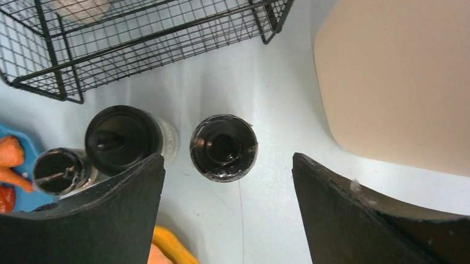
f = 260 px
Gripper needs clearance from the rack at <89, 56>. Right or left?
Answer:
Right.
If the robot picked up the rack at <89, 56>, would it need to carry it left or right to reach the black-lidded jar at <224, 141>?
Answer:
Right.
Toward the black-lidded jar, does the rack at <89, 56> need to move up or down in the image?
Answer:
Down.
